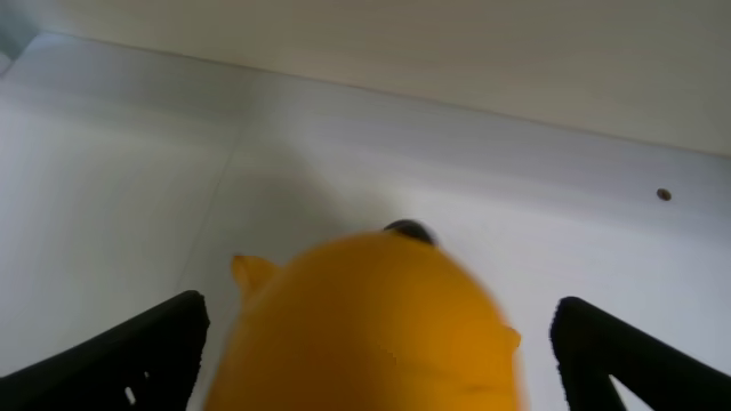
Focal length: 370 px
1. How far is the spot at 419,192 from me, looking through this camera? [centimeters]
20.5
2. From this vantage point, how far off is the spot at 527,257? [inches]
7.5
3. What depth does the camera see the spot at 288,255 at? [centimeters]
18.8
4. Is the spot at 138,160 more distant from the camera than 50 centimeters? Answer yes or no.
No
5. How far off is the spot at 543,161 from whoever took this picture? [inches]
8.5
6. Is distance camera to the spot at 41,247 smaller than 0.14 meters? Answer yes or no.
No
